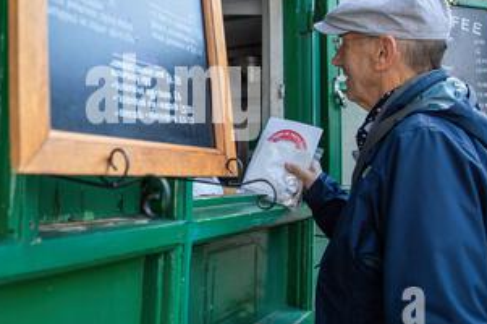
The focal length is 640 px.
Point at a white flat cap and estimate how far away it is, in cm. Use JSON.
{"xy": [392, 13], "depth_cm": 143.1}
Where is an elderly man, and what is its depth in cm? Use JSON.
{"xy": [410, 187], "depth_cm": 115.5}
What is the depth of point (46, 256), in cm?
98.6
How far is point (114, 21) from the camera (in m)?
1.078
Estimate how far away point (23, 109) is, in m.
0.899
